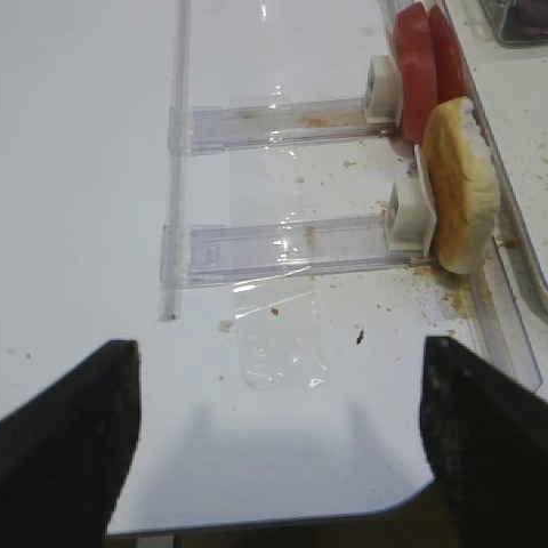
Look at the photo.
Tell me the gap between the fingertips and the tomato slices at x=429, y=67. [m]

0.25

